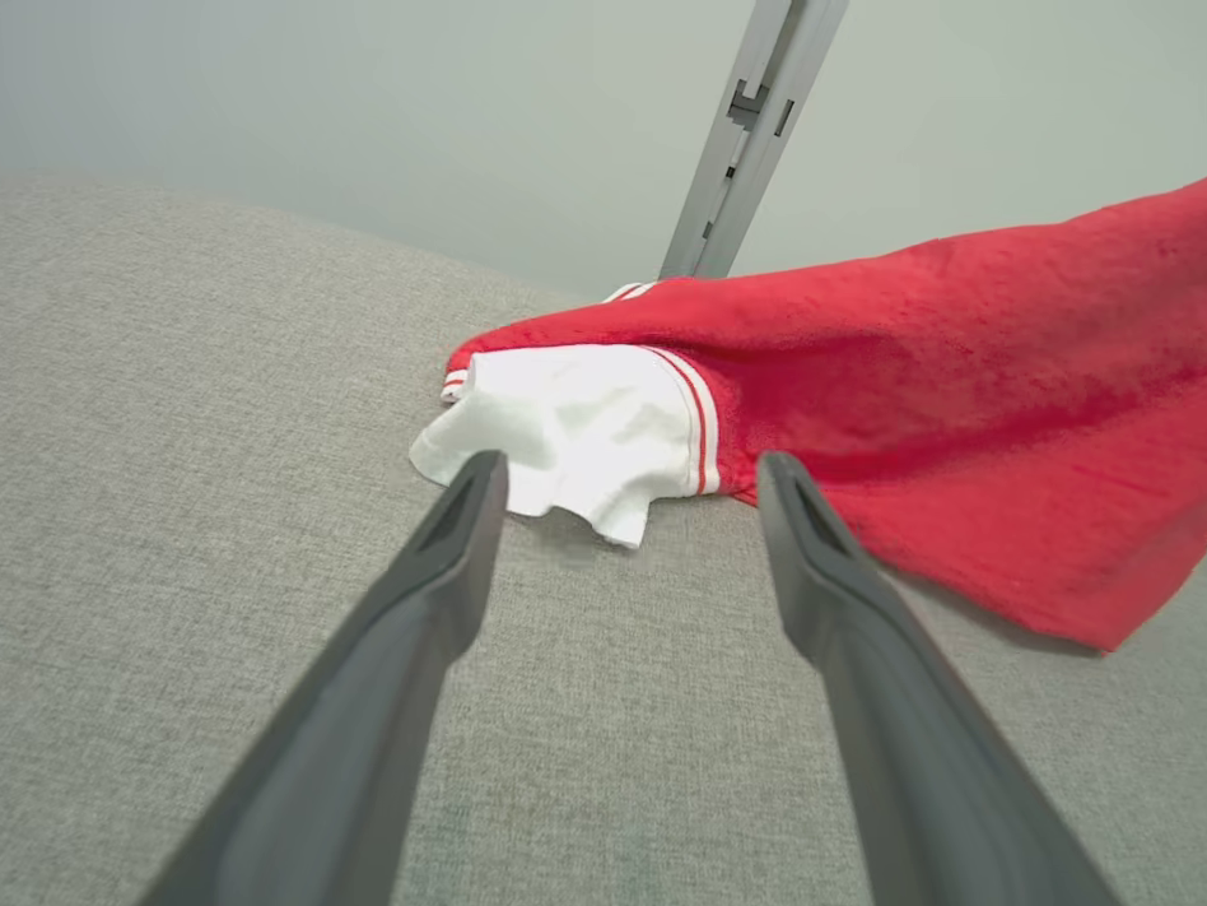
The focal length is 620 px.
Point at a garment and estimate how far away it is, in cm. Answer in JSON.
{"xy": [1039, 390], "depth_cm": 25.3}
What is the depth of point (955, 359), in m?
0.25
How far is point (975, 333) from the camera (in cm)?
24.2
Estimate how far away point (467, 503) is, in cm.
9.1
